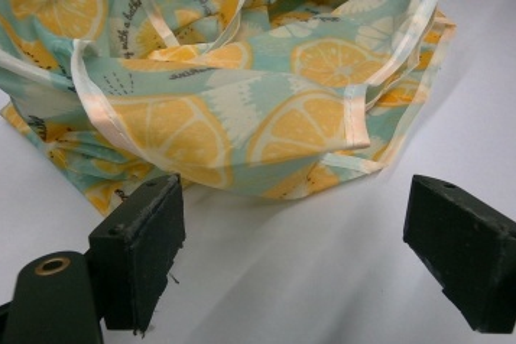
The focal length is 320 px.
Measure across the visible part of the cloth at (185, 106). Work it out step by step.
Actual span: about 26.8 cm
Edges: (5, 106), (419, 106)
Span in pixels = 419 - 5 = 414 px
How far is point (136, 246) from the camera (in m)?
0.06
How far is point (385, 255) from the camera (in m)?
0.14
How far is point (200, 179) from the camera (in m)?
0.09
